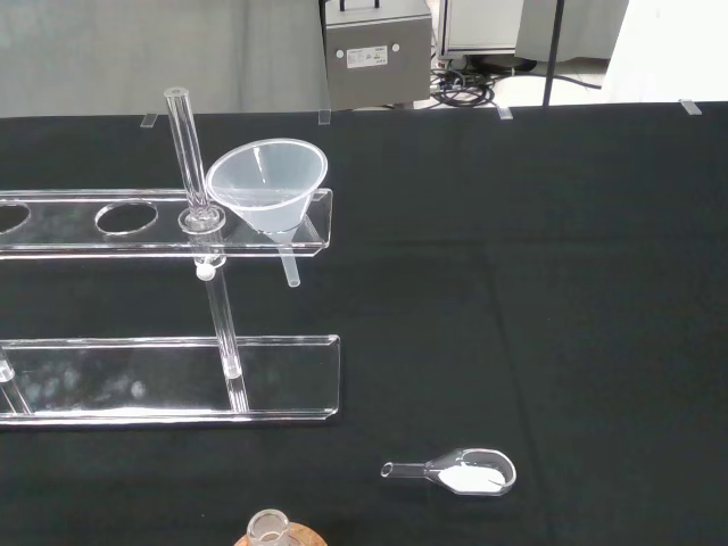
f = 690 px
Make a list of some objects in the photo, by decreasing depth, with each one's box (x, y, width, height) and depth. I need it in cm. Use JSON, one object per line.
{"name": "black cable bundle", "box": [425, 68, 71, 41], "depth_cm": 234.3}
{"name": "gray metal box", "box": [326, 0, 106, 110], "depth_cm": 165.7}
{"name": "clear acrylic rack", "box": [0, 88, 340, 339], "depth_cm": 63.9}
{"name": "clear glass tube", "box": [205, 266, 44, 147], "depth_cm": 58.0}
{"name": "glass weighing scoop", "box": [381, 448, 135, 48], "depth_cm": 56.2}
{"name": "white plastic funnel", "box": [206, 139, 122, 148], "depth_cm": 53.6}
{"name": "clear glass tube", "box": [164, 88, 45, 132], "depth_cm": 47.1}

